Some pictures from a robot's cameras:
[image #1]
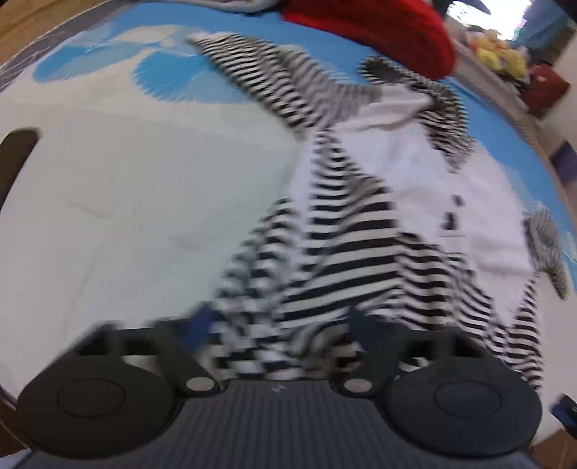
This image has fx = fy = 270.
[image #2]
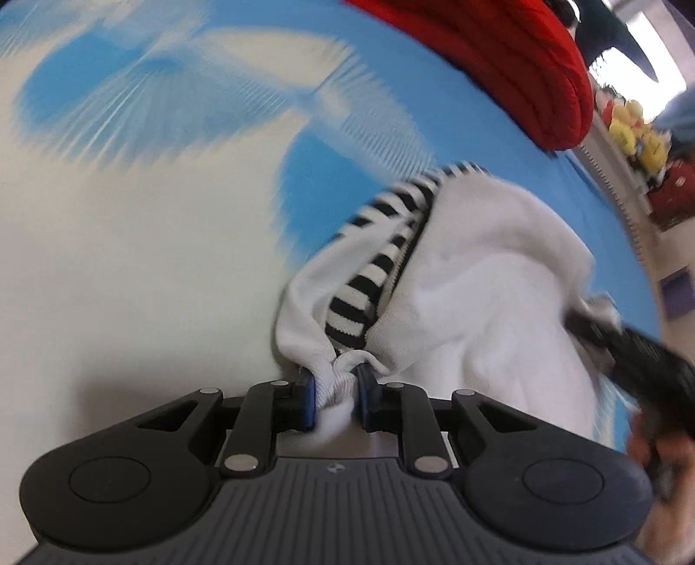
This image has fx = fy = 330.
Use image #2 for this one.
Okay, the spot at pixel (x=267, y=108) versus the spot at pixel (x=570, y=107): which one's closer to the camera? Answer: The nearer one is the spot at pixel (x=267, y=108).
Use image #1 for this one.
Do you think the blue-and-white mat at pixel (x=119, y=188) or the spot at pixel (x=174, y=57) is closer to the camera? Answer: The closer one is the blue-and-white mat at pixel (x=119, y=188).
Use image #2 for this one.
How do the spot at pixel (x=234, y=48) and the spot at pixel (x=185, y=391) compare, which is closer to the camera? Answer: The nearer one is the spot at pixel (x=185, y=391).
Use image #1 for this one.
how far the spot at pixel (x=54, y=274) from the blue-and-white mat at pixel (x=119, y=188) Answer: roughly 11.0cm
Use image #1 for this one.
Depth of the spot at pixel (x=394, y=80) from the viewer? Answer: 49.2cm from the camera.
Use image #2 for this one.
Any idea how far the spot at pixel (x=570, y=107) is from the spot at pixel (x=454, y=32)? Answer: Roughly 27.7cm.
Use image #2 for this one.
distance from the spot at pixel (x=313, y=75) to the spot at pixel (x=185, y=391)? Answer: Somewhere around 32.6cm.
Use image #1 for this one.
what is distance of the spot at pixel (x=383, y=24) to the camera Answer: 57.7cm, roughly.
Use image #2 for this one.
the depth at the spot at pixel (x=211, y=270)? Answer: I'd say 18.7cm.
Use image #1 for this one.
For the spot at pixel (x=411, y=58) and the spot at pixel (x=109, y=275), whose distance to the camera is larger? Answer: The spot at pixel (x=411, y=58) is the more distant one.
